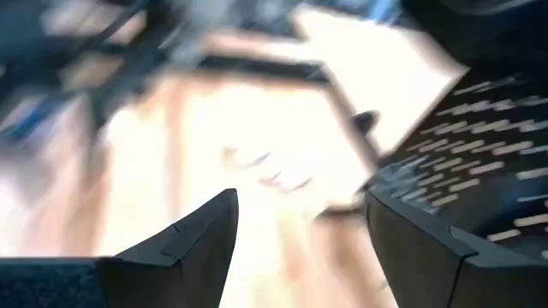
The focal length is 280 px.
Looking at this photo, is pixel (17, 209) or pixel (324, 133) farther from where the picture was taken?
pixel (324, 133)

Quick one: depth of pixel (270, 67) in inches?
23.7 in

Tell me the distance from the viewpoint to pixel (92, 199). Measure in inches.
12.4 in

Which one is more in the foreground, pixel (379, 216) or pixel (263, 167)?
pixel (379, 216)

